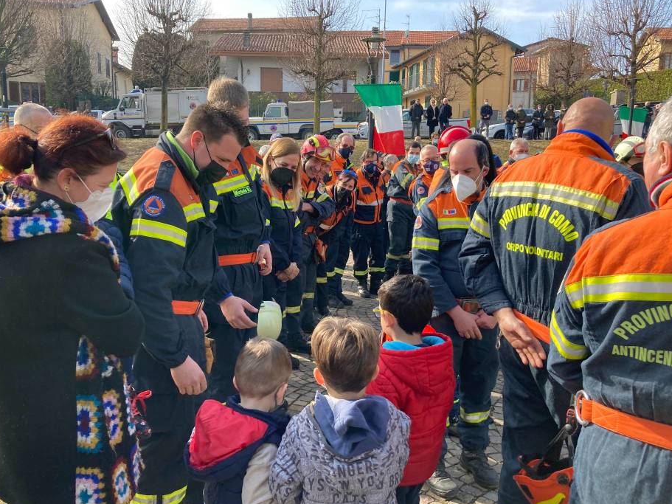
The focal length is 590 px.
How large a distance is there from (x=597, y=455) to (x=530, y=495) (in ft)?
2.48

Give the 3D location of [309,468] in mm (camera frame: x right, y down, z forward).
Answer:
(-94, 771, 2077)

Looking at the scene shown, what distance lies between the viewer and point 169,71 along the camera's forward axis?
2853 cm

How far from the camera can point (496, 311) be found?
9.32ft

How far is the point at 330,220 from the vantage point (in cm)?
758

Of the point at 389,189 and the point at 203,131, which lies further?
the point at 389,189

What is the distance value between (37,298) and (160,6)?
2981 cm

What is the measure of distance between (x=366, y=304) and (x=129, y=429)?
6.43 metres

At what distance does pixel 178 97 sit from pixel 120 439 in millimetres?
31113

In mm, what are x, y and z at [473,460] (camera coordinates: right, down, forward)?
(891, 1349, 3799)

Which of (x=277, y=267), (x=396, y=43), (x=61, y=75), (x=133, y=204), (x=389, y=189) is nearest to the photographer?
(x=133, y=204)

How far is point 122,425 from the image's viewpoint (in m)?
2.02

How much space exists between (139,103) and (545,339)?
32.2 m

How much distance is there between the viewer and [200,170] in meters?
2.96

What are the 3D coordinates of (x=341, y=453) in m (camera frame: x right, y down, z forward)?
(0.02, 0.70, 2.04)

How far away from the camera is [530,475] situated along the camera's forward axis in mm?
2555

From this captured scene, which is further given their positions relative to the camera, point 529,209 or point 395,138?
point 395,138

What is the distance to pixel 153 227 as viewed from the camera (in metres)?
2.55

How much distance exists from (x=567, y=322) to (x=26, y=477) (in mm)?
1857

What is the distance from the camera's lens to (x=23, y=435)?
6.03ft

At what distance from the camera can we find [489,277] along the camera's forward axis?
292cm

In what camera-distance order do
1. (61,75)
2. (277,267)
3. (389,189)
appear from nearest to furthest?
(277,267) < (389,189) < (61,75)

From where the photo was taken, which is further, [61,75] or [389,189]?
[61,75]
